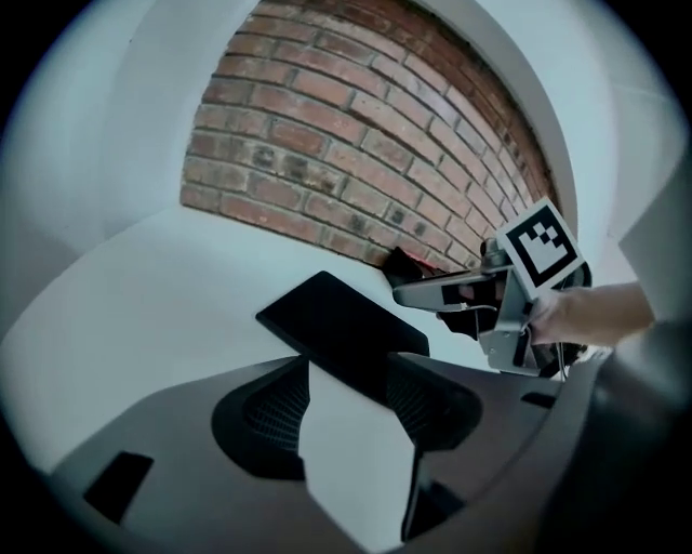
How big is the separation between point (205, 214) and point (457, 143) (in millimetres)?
616

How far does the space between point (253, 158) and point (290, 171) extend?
81mm

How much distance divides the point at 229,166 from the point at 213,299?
283 millimetres

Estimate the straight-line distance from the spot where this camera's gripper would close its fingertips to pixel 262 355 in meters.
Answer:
0.095

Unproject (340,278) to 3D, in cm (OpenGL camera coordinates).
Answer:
(-1.5, -0.8, -31.6)

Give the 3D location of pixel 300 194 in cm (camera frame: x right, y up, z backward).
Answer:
(-10.1, 16.9, -31.7)

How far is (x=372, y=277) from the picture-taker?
0.385m

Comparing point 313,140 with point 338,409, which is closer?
point 338,409

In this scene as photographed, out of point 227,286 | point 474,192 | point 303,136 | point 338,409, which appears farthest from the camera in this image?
point 474,192

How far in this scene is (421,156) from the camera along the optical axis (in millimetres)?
310

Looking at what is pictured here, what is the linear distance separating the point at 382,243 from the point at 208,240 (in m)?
0.376

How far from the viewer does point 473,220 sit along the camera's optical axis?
42.3cm

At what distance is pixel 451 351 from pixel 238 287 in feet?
1.245

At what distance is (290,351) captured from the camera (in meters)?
0.153

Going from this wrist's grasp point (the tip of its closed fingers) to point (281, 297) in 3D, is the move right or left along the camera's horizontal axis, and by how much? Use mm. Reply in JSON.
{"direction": "left", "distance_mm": 92}

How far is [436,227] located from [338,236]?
0.895 feet

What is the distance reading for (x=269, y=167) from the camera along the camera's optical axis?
275 mm

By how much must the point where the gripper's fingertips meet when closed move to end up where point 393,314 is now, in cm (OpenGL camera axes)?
(7.0, -1.6, -16.4)

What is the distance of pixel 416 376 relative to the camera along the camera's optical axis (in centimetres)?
5.9

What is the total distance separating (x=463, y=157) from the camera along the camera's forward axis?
31.9cm

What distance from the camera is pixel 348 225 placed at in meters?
0.373

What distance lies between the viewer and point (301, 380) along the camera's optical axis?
0.090m

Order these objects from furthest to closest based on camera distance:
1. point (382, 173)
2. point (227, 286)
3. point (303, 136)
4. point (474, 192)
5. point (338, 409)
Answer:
point (474, 192), point (382, 173), point (303, 136), point (227, 286), point (338, 409)

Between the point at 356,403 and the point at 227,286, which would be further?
the point at 227,286

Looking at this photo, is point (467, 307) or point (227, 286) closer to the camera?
point (467, 307)

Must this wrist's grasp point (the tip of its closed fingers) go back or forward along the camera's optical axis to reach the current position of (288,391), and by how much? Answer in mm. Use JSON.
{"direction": "back", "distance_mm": 36}

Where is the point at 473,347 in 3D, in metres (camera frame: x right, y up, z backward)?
(0.303, -0.178, -0.321)
